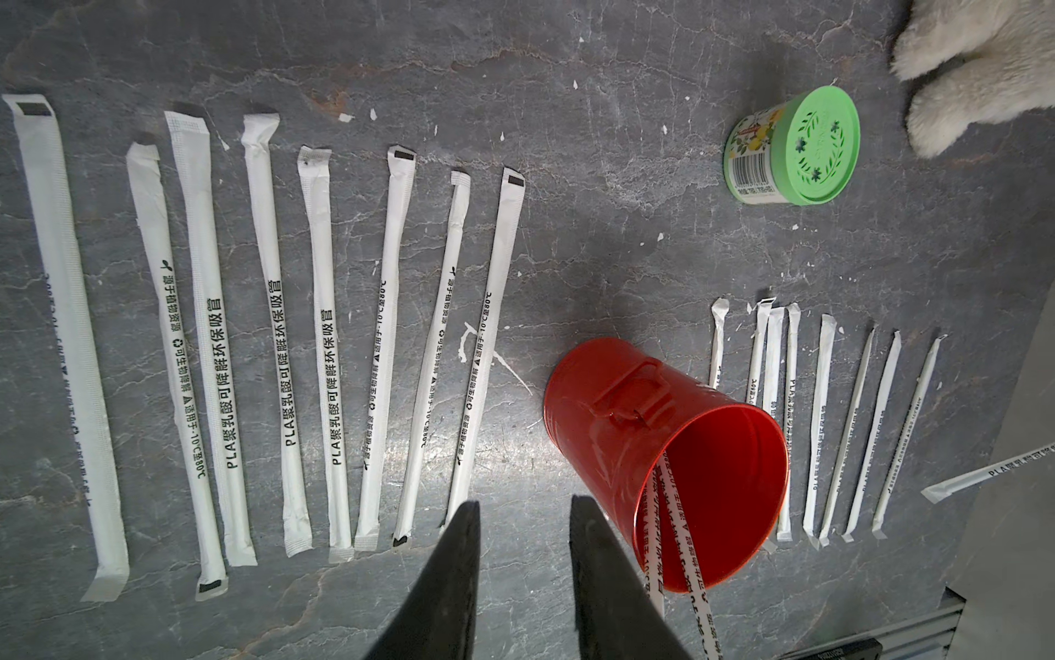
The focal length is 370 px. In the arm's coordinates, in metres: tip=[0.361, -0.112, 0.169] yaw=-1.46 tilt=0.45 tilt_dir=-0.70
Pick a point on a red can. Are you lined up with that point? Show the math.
Red can: pixel (605, 423)
Going straight down, the gripper lands at: (446, 361)
Gap right in the picture: about 0.072 m
Gap up in the picture: about -0.018 m
Picture right, in the arm's axes = (cos(yaw), sin(yaw)) = (cos(-1.46), sin(-1.46)) = (0.111, -0.994)
Picture up, in the arm's axes = (-sin(yaw), cos(yaw)) = (0.994, 0.111)
Move = gap right * picture right + gap up * picture up = 0.072 * (0.111, -0.994) + (-0.018) * (0.994, 0.111) = (-0.010, -0.074) m
Target = tip + move = (0.361, -0.112) + (-0.010, -0.074) = (0.351, -0.186) m
Length of the move = sqrt((-0.010)^2 + (-0.074)^2) = 0.075 m
Lined up (within 0.02 m)? 0.075 >= 0.02, so no
